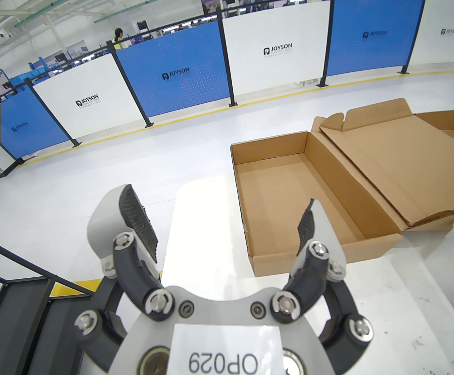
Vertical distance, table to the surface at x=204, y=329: 23.6 cm
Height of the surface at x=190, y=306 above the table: 23.3 cm
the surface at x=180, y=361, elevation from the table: 23.8 cm
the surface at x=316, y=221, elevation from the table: 21.4 cm
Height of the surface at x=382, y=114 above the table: 7.7 cm
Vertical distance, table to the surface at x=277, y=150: 3.0 cm
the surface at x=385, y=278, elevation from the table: 0.0 cm
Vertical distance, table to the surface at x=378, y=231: 2.8 cm
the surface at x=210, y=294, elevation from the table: 0.0 cm
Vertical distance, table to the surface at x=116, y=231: 23.8 cm
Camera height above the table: 30.4 cm
